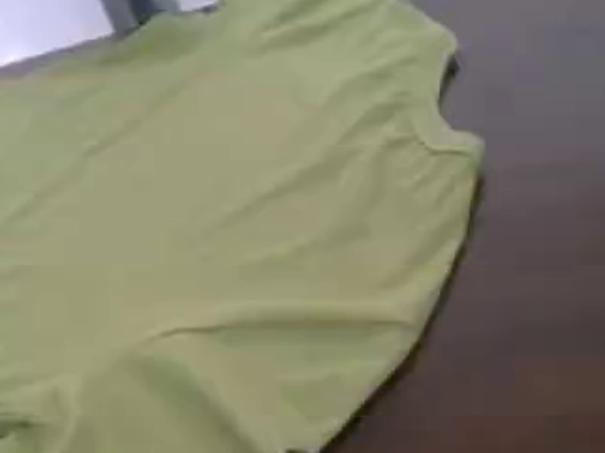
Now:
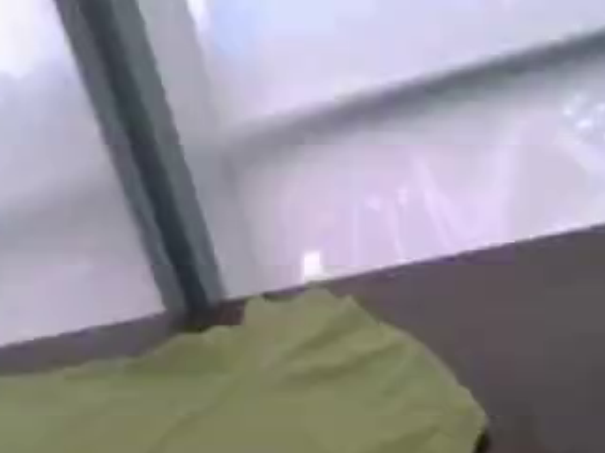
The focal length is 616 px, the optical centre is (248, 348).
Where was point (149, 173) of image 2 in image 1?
out of view
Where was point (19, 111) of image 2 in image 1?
out of view
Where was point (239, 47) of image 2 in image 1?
out of view
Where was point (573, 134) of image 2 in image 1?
out of view
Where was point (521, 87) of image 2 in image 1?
out of view
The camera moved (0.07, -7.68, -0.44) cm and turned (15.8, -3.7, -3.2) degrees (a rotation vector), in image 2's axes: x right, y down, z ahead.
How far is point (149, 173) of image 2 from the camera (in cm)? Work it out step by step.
In image 1: out of view, so can't triangulate
Estimated depth ≈ 86.8 cm
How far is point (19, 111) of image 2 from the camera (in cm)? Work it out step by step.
In image 1: out of view, so can't triangulate
Estimated depth ≈ 84.3 cm
